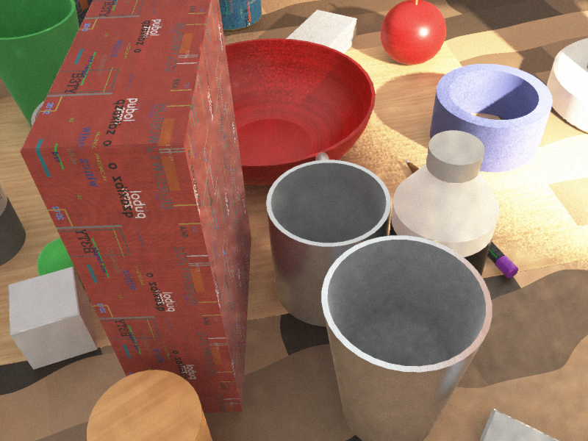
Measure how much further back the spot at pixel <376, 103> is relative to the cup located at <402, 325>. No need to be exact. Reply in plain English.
My estimate is 0.24 m.
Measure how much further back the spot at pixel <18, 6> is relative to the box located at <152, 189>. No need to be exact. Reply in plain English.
My estimate is 0.32 m.
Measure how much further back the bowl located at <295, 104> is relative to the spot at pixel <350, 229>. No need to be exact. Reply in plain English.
My estimate is 0.14 m.
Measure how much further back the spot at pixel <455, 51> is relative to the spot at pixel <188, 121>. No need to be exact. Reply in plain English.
My estimate is 0.43 m.
